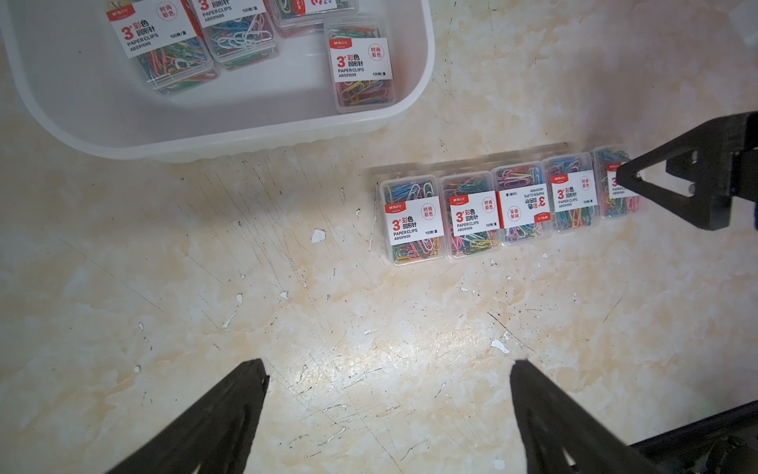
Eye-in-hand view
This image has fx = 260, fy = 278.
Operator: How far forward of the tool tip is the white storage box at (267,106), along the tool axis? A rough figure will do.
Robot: 18 cm
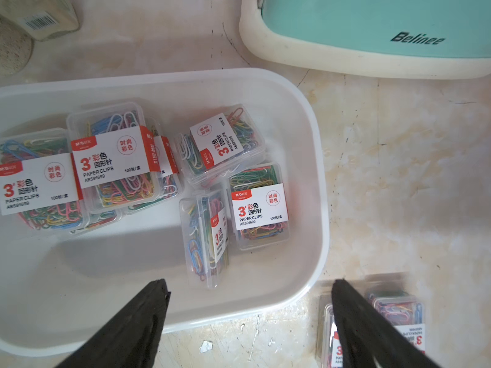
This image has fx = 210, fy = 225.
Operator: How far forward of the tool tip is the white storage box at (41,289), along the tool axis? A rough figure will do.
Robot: 5 cm
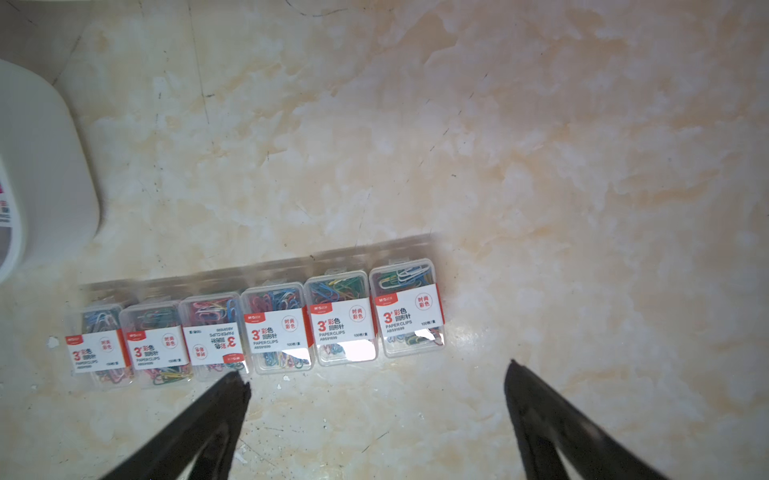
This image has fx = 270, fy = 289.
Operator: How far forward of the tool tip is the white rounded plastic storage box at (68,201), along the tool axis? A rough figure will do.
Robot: 13 cm
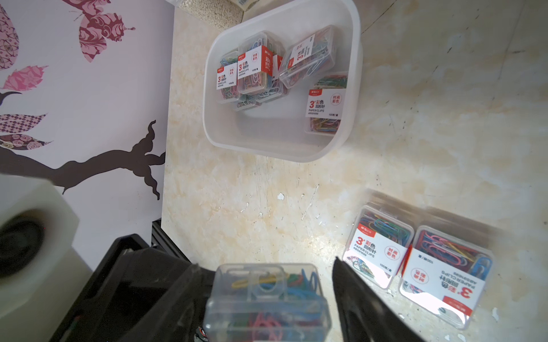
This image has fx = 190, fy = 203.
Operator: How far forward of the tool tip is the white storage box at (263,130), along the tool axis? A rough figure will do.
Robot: 25 cm
